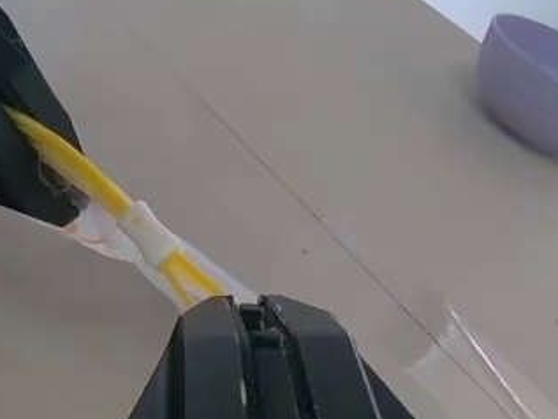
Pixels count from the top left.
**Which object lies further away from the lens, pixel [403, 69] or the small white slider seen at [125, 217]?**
pixel [403, 69]

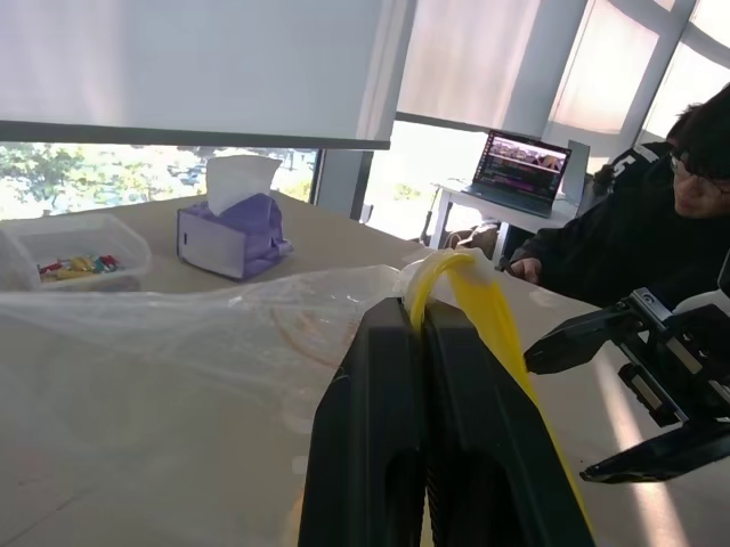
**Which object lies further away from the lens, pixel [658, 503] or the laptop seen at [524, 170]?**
laptop seen at [524, 170]

